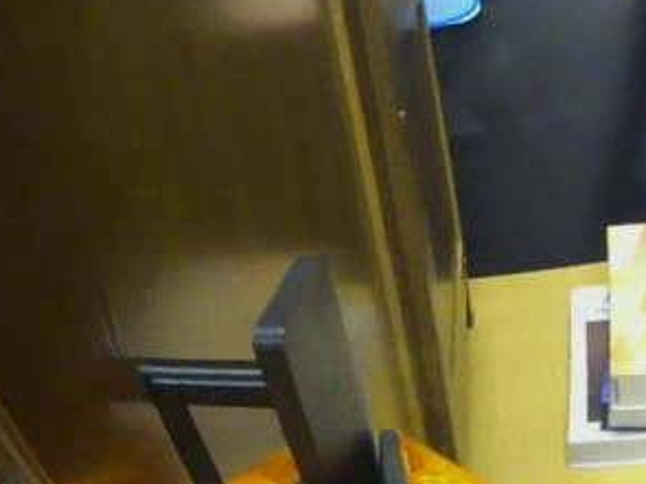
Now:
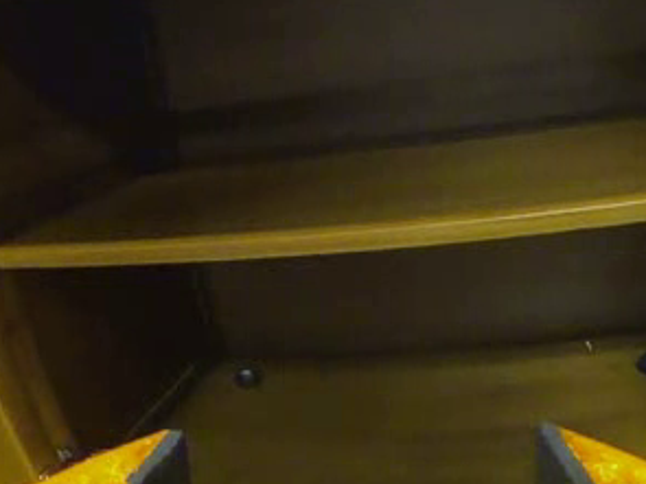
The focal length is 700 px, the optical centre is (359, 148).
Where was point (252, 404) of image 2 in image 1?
hidden
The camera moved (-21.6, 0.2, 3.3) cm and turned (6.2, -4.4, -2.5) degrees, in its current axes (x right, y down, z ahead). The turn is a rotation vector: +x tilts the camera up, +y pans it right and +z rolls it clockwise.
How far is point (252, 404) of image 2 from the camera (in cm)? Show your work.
Match in image 1: hidden, so can't triangulate
Depth by eye ~ 74.6 cm
